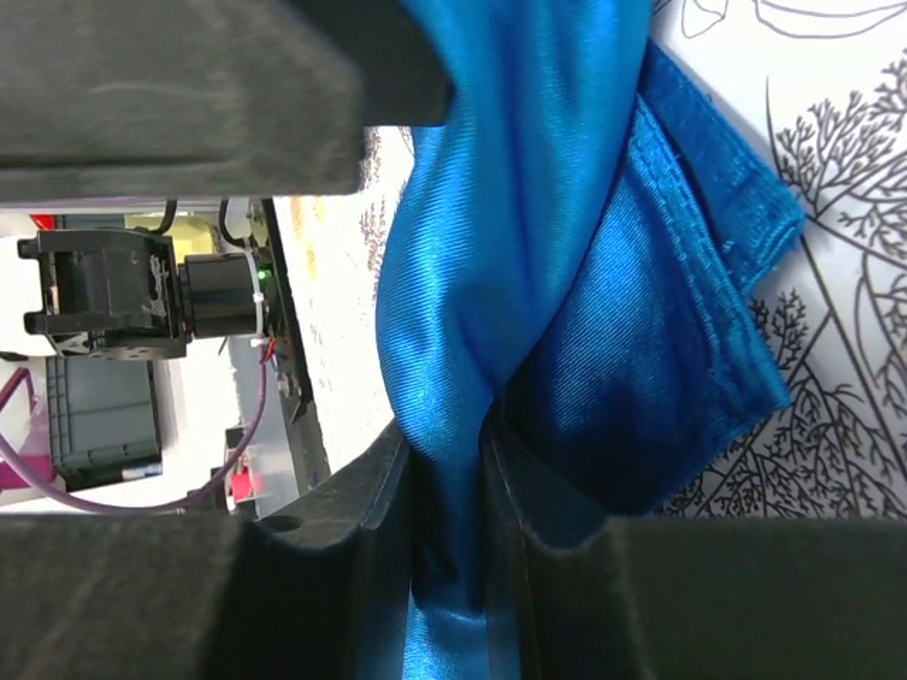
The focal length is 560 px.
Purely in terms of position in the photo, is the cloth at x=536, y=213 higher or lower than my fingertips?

Higher.

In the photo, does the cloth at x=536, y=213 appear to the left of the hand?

No.

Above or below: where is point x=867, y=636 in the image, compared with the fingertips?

Below.

